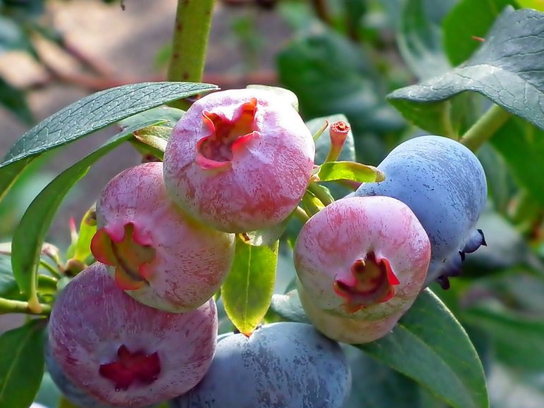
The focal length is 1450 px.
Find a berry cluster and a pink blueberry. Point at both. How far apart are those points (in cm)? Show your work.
Berry cluster: pixel (191, 259), depth ≈ 12.2 cm
Pink blueberry: pixel (127, 343), depth ≈ 12.9 cm
Offset across the image ≈ 0.9 cm
Depth offset = 12.9 − 12.2 = 0.7 cm
Straight-line distance = √(offset across the image² + depth offset²) = √(0.9² + 0.7²) = 1.1 cm
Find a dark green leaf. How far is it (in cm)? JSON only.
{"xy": [65, 134], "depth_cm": 12.2}
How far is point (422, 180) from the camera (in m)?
0.127
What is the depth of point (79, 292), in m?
0.130
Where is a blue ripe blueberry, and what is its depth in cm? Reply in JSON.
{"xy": [265, 391], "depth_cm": 13.4}
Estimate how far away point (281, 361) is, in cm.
13.4
